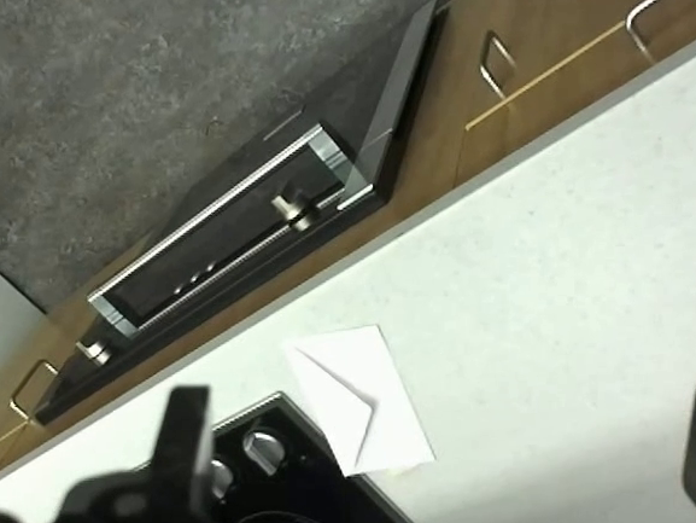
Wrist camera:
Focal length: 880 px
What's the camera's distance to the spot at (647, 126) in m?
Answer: ~0.617m
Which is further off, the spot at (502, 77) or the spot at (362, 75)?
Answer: the spot at (362, 75)
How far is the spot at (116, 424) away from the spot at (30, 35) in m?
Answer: ~1.007m
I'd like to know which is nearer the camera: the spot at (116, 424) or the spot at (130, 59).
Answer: the spot at (116, 424)
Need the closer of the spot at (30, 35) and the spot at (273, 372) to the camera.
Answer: the spot at (273, 372)
